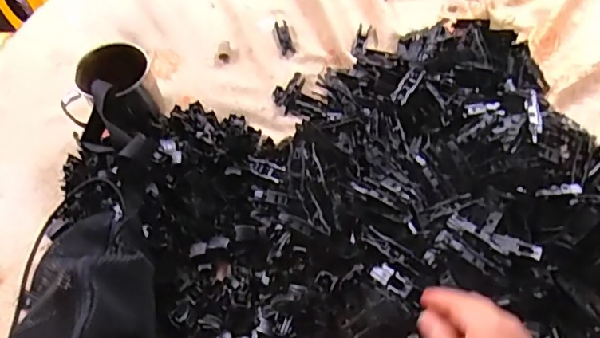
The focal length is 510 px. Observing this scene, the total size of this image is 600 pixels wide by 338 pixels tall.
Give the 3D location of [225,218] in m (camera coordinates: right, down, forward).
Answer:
(-0.089, 0.059, 0.604)

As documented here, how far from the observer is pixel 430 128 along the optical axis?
63.6cm

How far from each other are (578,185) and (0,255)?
68.6cm

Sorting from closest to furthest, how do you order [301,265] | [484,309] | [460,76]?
[484,309], [301,265], [460,76]

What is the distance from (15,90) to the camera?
0.746m

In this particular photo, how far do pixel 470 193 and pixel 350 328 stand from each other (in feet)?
0.710

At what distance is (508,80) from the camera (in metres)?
0.665

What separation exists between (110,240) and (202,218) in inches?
4.11

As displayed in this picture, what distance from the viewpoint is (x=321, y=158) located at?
0.607m

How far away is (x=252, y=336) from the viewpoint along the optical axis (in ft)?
1.719

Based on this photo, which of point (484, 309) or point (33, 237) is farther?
point (33, 237)

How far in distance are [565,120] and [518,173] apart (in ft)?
0.424

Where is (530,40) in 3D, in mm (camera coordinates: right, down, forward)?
(332, -185, 729)

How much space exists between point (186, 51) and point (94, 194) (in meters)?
0.290

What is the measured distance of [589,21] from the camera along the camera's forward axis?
0.738m

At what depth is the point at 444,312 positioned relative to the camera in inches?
16.27

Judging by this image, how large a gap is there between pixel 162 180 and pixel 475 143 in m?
0.370

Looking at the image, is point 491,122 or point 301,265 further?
point 491,122

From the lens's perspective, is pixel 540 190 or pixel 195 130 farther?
pixel 195 130

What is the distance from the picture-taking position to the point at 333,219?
575 millimetres

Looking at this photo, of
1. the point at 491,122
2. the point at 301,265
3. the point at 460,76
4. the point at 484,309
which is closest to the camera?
the point at 484,309

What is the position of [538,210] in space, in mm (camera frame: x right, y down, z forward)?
(261, 45, 555)

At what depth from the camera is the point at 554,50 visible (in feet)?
2.352
